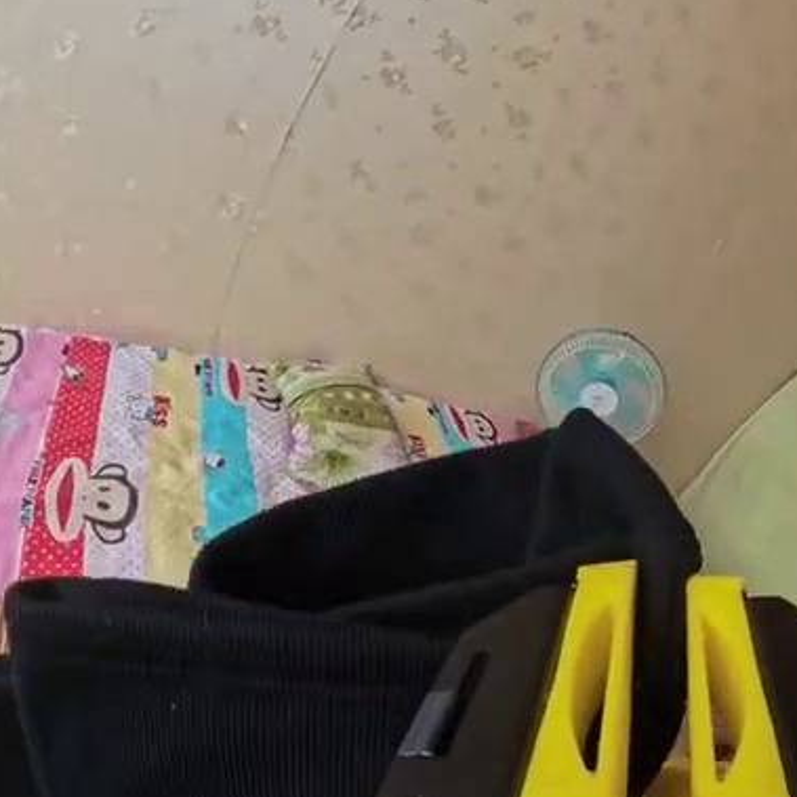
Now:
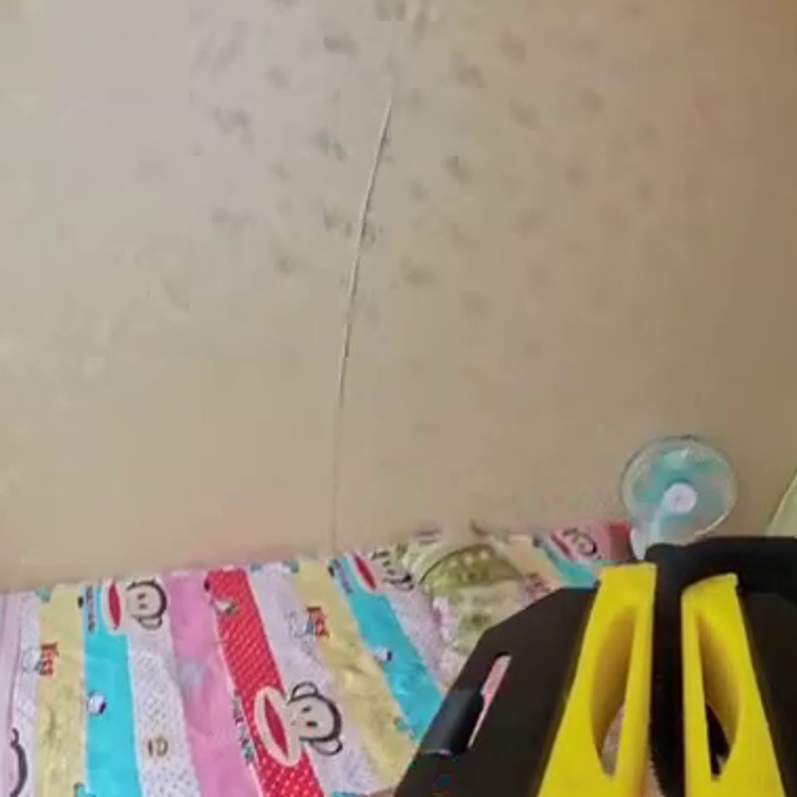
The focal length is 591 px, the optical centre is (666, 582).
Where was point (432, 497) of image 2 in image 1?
[333, 323]
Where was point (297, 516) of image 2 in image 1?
[185, 300]
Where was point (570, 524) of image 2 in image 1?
[476, 404]
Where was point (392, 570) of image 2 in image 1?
[263, 387]
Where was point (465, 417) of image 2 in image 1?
[395, 245]
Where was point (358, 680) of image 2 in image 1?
[174, 476]
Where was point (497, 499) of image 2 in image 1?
[404, 349]
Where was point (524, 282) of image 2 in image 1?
[502, 120]
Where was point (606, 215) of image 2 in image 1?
[610, 81]
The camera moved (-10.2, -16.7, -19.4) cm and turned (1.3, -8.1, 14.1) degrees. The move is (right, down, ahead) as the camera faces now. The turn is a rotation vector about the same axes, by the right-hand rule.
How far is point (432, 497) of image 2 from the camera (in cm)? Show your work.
In image 1: (333, 323)
Lens distortion: too large to triangulate
Estimated depth ~ 152.1 cm
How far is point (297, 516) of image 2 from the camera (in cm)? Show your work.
In image 1: (185, 300)
Lens distortion: too large to triangulate
Estimated depth ~ 128.5 cm
